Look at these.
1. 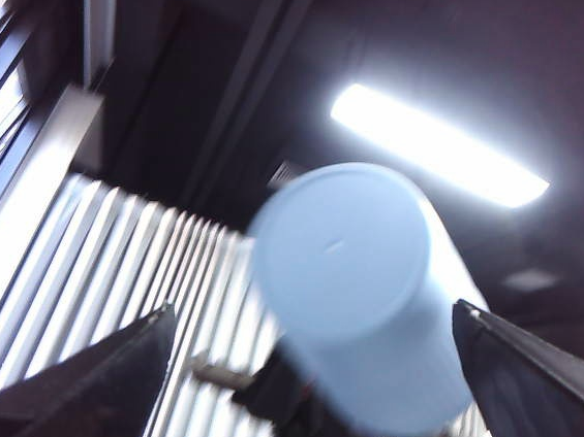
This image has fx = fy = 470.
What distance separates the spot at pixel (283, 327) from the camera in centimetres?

about 15.0 centimeters

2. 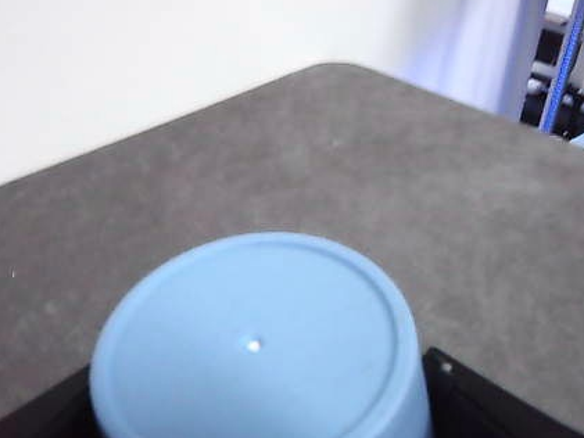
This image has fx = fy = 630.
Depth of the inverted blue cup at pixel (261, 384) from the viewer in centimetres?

about 9.6 centimeters

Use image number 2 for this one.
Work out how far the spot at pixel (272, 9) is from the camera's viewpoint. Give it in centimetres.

about 78.0 centimeters

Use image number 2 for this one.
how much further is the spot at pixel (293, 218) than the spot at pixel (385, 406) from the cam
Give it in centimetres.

about 49.0 centimeters

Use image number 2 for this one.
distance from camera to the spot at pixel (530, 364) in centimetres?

about 44.4 centimeters

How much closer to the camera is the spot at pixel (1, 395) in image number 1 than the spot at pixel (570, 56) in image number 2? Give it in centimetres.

98.9 centimeters

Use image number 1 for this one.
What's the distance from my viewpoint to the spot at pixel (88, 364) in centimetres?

about 9.6 centimeters

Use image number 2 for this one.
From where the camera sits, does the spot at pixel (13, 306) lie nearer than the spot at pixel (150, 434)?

no

